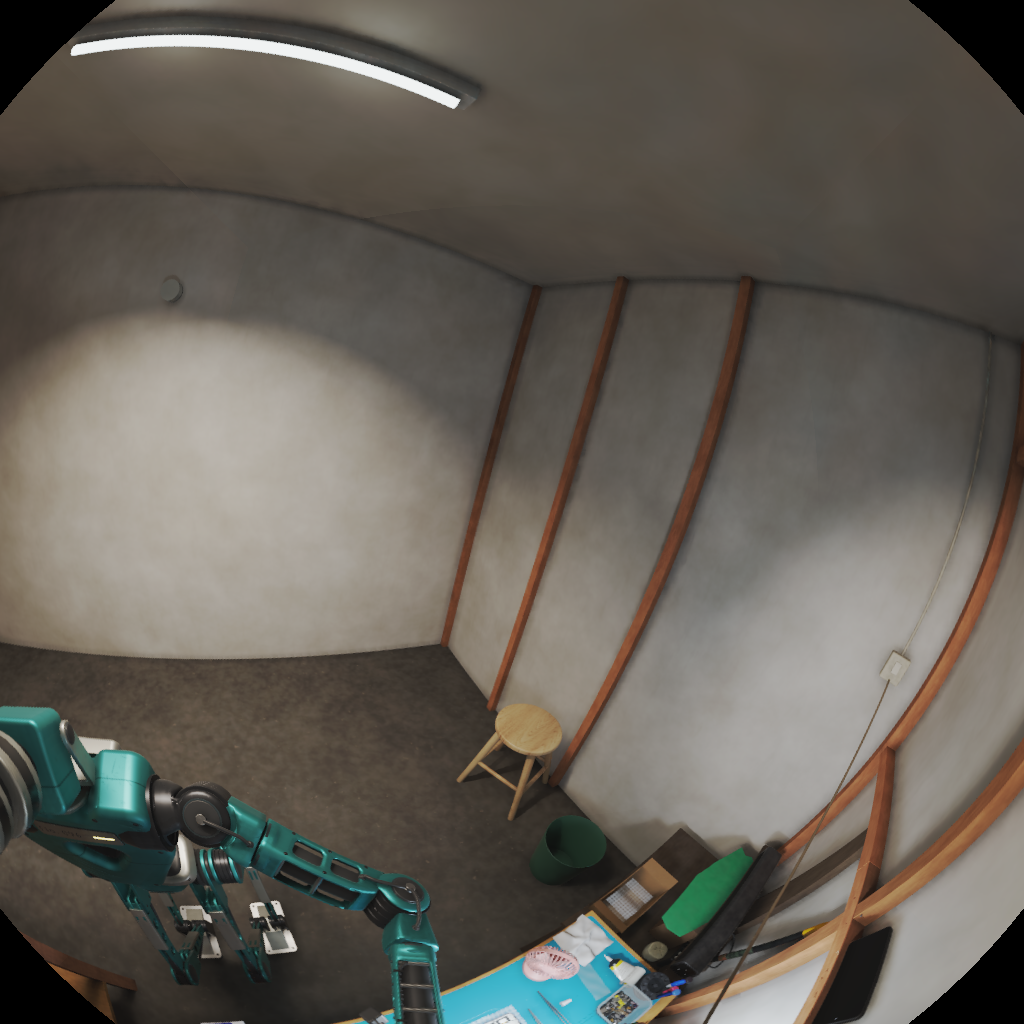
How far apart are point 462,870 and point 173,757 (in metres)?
1.336

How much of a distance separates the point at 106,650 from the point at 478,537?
239.5 cm

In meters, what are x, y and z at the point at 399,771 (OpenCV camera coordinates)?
(-0.524, 1.209, 1.488)

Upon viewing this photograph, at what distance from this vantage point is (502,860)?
1159mm

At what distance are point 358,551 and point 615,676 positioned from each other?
4.675 ft

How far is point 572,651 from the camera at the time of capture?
5.409 feet

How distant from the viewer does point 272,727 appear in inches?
56.69

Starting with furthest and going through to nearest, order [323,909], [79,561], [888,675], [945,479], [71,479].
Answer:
1. [79,561]
2. [71,479]
3. [323,909]
4. [888,675]
5. [945,479]

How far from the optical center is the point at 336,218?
126.4 cm

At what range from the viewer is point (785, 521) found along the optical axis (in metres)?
0.974

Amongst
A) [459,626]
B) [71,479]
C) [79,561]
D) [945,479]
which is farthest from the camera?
[459,626]

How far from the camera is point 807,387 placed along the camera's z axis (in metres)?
0.907

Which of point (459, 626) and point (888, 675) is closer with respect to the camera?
point (888, 675)

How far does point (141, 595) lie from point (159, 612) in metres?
0.137

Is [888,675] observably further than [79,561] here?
No

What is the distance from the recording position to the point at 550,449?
1.837 meters

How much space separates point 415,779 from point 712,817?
4.209 feet

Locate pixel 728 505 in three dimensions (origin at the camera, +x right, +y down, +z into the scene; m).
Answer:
(0.702, -0.021, 1.134)

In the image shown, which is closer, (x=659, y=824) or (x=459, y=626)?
(x=659, y=824)

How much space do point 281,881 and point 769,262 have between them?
178.3 centimetres

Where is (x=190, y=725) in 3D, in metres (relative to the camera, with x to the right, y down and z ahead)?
(-1.521, 1.010, 1.202)

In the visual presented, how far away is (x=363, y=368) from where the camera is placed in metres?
1.642

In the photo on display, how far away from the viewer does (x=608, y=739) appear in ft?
4.705
